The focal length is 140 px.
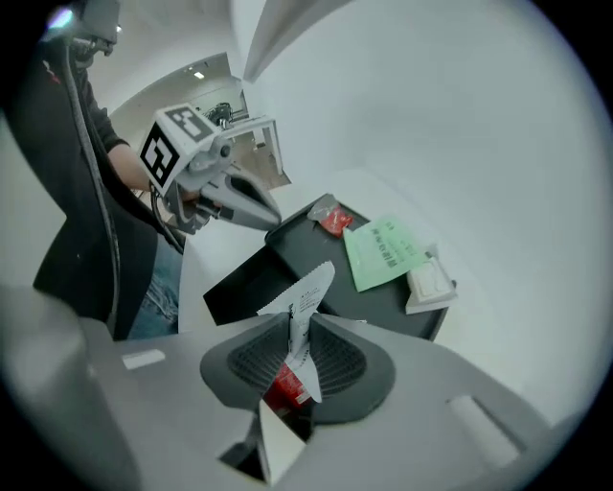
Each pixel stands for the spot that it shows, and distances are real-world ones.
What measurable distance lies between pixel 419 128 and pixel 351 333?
0.42m

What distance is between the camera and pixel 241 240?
30.9 centimetres

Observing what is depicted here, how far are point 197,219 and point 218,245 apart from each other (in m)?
0.15

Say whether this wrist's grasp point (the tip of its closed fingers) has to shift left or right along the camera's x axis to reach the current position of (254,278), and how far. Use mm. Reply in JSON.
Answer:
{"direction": "left", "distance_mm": 64}

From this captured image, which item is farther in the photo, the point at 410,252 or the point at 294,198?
the point at 294,198

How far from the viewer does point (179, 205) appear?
0.13m

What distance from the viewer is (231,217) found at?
0.531 ft

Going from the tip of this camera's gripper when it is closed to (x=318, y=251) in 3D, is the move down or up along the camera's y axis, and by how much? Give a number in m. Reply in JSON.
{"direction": "up", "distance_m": 0.040}

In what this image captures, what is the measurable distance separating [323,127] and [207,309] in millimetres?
841

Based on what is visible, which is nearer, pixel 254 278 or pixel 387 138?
pixel 254 278

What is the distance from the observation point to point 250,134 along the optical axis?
12.616 ft

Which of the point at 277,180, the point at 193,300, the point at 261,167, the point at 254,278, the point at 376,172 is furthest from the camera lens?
the point at 261,167

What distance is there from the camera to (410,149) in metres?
0.27

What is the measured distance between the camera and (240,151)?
3027 millimetres

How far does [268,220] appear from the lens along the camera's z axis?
0.18 metres

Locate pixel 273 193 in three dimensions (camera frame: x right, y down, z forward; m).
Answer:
(-0.084, -0.141, 0.397)

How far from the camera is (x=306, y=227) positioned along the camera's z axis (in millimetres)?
216

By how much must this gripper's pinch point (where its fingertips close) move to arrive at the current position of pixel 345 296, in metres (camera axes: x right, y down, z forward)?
(0.055, 0.008, 0.046)

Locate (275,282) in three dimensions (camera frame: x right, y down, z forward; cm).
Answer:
(-3.8, 5.6, 19.4)

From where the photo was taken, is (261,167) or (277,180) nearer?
(277,180)

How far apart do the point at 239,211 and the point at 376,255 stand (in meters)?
0.17

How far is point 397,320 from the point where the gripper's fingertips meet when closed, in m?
0.12

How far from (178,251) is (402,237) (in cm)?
44.7

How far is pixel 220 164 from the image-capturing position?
0.521 feet

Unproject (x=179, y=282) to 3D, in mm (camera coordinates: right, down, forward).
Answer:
(-272, 89, 256)

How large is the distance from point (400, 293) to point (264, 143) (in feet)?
12.10

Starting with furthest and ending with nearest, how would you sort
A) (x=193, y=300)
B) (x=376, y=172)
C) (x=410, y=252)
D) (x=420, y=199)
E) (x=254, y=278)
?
(x=376, y=172)
(x=420, y=199)
(x=193, y=300)
(x=254, y=278)
(x=410, y=252)
